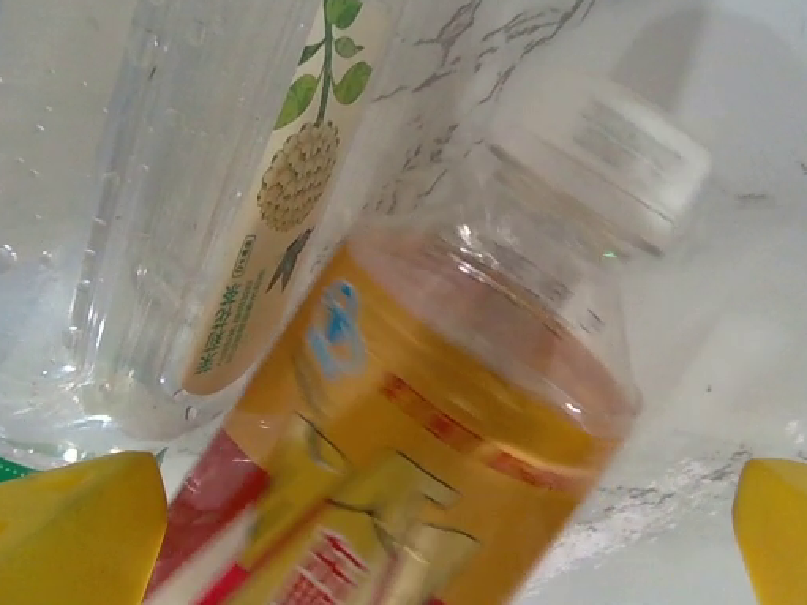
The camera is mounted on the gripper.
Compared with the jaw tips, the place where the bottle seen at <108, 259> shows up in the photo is higher.
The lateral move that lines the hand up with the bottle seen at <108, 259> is 0.058 m to the left.
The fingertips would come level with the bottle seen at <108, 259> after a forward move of 0.024 m.
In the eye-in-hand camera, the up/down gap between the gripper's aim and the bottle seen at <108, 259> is 0.027 m up.
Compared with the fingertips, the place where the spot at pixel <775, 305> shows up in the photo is higher.
